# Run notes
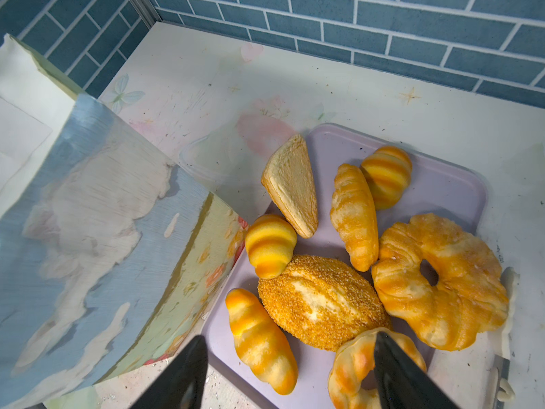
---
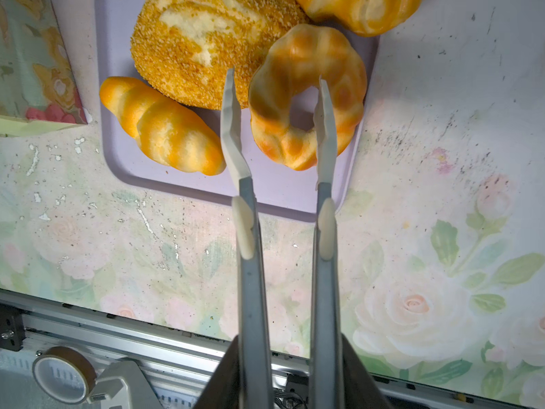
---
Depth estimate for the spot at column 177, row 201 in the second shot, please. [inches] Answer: 11.2 inches
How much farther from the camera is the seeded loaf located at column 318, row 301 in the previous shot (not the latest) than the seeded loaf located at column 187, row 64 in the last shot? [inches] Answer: 2.5 inches
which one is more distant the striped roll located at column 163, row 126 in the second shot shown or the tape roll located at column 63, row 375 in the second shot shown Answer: the tape roll
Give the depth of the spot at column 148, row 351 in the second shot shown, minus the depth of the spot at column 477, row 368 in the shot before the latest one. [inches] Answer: 4.1 inches
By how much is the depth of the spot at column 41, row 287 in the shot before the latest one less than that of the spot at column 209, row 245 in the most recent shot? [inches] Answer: 5.6 inches
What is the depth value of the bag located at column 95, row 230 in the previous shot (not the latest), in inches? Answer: 6.4 inches
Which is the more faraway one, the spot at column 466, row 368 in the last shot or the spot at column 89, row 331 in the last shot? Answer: the spot at column 89, row 331 in the last shot
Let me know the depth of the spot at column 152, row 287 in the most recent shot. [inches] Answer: 12.5 inches
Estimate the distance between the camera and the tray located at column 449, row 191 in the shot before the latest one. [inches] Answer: 12.3 inches
